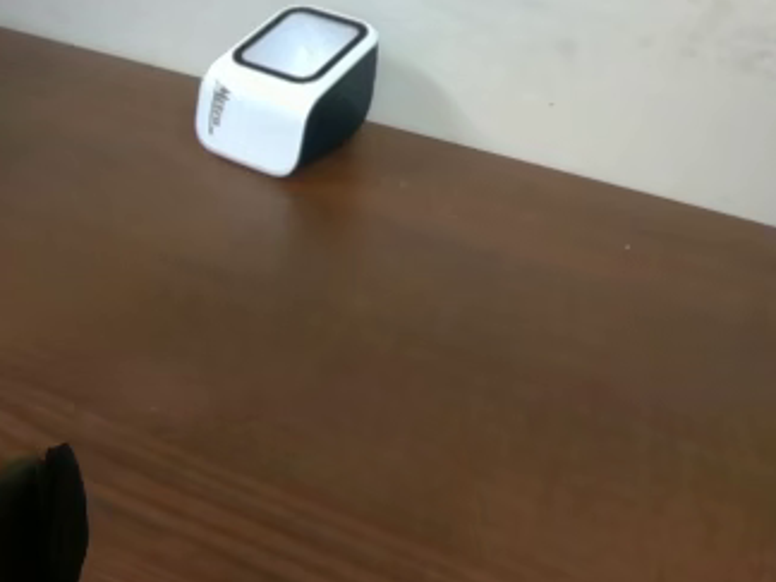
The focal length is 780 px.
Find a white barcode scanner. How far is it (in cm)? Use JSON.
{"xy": [283, 101], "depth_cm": 52.6}
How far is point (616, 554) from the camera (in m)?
0.31
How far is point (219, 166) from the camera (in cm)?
55.1
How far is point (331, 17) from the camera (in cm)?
59.6
